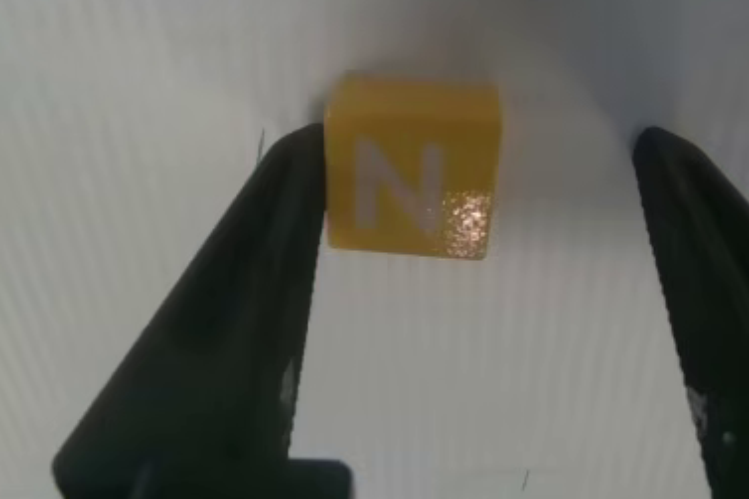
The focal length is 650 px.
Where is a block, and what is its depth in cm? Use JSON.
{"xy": [410, 130], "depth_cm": 11.8}
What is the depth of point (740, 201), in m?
0.109
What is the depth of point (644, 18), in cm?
11.1
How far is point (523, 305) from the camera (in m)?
0.143
